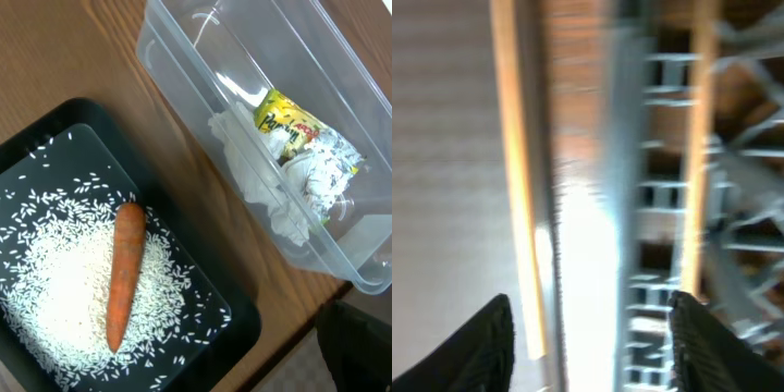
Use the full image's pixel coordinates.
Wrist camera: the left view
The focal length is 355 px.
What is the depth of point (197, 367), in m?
0.335
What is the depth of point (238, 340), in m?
0.336
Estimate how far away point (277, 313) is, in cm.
36.7
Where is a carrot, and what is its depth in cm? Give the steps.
Position in the image: (124, 272)
Endpoints: (118, 350), (132, 201)
Span in pixels = sqrt((132 - 118)^2 + (350 - 201)^2) = 150 px
Actual span: about 13.2 cm
Distance from the camera = focal length * actual span / span in pixels = 355 * 13.2 / 150 = 31.2 cm
